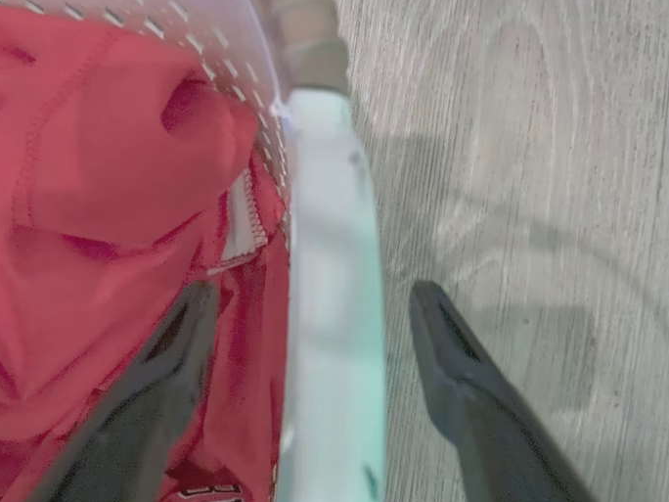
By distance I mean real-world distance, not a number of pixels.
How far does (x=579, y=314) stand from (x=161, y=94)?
19.3 cm

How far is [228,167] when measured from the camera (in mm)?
136

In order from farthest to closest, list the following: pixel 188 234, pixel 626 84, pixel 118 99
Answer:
1. pixel 626 84
2. pixel 188 234
3. pixel 118 99

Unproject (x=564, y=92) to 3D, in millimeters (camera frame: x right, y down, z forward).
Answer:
(104, -72, 219)

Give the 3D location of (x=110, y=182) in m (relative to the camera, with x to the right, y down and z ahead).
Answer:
(-0.059, -0.018, 0.123)

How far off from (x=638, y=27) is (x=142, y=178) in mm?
227

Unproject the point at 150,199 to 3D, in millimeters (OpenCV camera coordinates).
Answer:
(-51, -14, 129)

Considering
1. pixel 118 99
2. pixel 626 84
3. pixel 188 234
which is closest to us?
pixel 118 99

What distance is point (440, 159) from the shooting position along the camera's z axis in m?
0.220

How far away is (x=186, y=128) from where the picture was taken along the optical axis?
0.423 feet

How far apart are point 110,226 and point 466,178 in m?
0.153

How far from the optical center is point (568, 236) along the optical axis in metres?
0.219

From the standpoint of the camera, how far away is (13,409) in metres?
0.150

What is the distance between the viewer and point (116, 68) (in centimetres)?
12.0

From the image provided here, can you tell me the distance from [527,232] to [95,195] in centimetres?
17.7

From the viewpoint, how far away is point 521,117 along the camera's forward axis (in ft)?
0.719

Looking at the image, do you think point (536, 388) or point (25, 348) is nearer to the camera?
point (25, 348)

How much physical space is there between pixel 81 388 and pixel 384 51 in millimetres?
184

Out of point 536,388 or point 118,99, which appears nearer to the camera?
point 118,99

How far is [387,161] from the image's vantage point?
0.723 feet

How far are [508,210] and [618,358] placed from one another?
0.079m

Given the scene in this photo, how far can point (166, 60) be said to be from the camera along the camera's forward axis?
123mm
